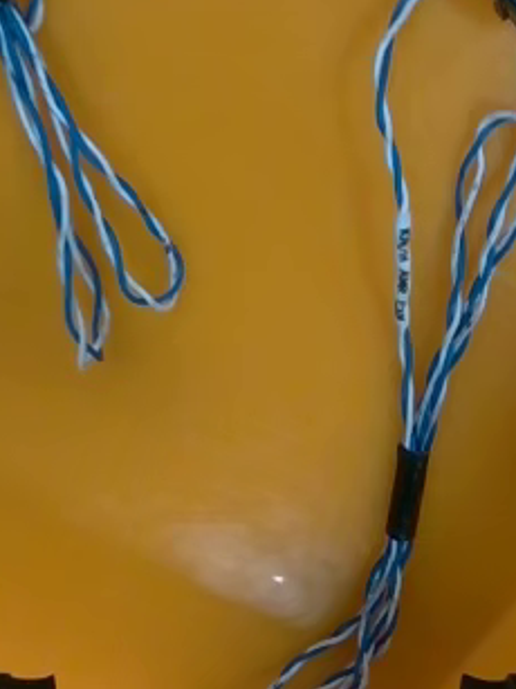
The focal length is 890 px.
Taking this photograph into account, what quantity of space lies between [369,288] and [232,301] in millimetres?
25

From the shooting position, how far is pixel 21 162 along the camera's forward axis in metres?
0.15

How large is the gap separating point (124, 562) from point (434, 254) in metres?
0.09

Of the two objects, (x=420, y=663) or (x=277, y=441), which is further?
(x=420, y=663)

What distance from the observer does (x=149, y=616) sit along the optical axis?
0.19 metres

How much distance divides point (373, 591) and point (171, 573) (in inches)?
1.62

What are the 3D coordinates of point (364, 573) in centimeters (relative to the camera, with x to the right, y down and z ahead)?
(2.2, 4.7, 18.6)

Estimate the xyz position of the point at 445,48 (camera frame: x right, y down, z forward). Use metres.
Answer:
(0.031, -0.049, 0.142)

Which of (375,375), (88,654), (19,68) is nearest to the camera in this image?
(19,68)

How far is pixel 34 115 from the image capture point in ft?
0.46

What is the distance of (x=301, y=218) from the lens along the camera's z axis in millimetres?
153

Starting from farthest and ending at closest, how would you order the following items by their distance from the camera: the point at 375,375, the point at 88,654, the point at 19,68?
the point at 88,654 > the point at 375,375 > the point at 19,68

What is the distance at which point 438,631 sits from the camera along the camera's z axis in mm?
193

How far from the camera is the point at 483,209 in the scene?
0.503ft

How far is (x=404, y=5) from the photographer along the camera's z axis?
13.8 centimetres

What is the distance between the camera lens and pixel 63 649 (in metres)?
0.19

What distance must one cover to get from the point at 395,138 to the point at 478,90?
0.02m

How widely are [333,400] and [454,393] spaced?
0.076 feet

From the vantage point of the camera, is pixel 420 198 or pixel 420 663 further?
pixel 420 663

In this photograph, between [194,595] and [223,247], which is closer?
[223,247]

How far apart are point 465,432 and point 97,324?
7.3 cm

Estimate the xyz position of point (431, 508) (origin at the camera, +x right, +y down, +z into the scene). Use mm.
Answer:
(35, 32, 180)

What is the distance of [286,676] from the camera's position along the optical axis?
0.20m
